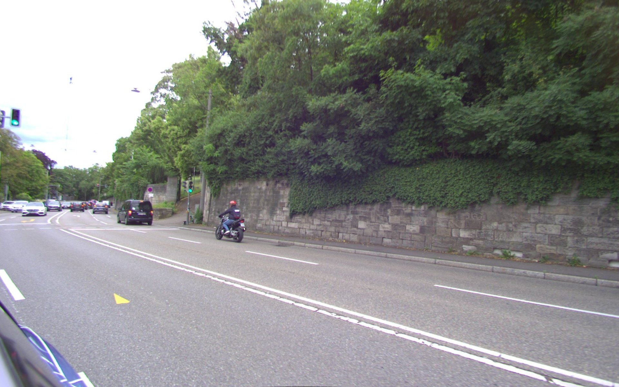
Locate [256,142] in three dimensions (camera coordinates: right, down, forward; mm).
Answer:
(-2590, -2604, 17223)

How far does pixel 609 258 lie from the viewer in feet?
25.9

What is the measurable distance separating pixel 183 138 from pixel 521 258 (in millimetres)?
30083

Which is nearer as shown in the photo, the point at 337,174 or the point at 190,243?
the point at 190,243

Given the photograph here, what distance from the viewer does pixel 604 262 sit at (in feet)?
25.9

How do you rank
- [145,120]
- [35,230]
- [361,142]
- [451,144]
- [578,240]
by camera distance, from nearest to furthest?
[578,240] → [451,144] → [361,142] → [35,230] → [145,120]

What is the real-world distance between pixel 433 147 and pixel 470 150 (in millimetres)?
1202

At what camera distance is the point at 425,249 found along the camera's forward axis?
10.4 metres

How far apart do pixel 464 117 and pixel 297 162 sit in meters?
7.69

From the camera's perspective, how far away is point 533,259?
28.0 ft

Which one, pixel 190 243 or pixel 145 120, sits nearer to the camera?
pixel 190 243

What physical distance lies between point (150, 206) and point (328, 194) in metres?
15.0

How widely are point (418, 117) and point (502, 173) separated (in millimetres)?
3033

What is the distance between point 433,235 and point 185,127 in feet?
92.5

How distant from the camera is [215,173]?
68.8 ft

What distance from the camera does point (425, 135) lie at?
11038 mm

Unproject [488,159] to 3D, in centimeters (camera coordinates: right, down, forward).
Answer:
(561, -98, 982)

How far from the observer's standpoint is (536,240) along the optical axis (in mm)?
8933

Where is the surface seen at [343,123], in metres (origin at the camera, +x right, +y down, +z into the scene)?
(1.58, -2.70, 13.01)

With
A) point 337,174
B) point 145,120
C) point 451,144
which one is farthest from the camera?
point 145,120

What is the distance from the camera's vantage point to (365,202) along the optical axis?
12.8 meters

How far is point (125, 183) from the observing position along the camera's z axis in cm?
4315

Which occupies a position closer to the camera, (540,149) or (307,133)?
(540,149)
